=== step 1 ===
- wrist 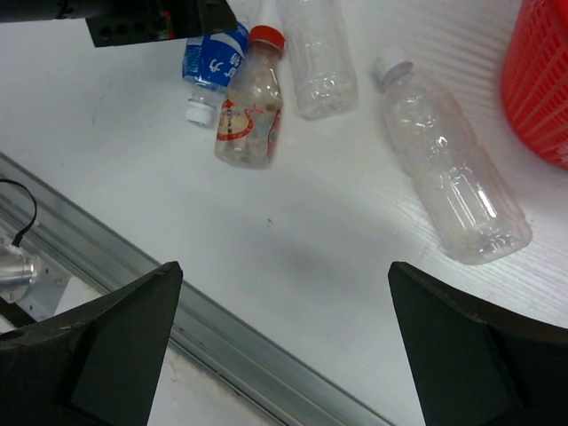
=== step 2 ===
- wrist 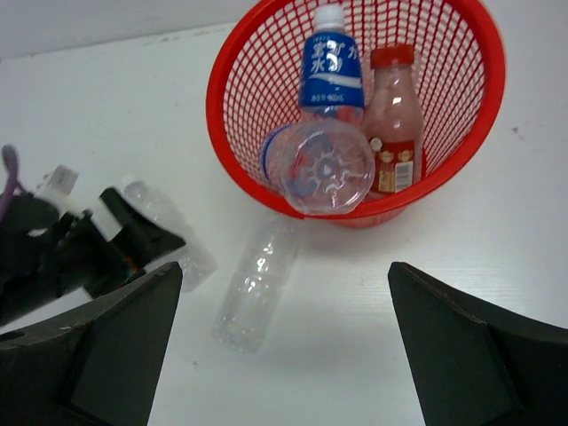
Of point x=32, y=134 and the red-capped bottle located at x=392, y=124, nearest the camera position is the red-capped bottle located at x=392, y=124.
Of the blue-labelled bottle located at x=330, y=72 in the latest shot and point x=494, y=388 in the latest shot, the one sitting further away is the blue-labelled bottle located at x=330, y=72 in the latest shot.
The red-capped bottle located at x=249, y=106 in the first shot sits 35.6 cm from the camera.
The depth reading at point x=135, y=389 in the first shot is 10.5 cm.
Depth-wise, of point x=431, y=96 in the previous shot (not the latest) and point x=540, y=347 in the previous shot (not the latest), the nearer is point x=540, y=347 in the previous shot (not the latest).
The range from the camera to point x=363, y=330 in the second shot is 43.8 cm.
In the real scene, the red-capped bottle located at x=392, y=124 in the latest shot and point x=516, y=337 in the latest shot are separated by 29.4 cm, point to point.
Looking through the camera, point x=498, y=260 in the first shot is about 32.3 cm away.
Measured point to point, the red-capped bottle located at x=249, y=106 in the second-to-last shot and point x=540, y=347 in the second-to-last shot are 33.6 cm apart.
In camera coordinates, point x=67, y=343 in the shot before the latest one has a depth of 7.3 cm.
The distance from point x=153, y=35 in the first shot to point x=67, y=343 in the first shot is 28.5 cm.
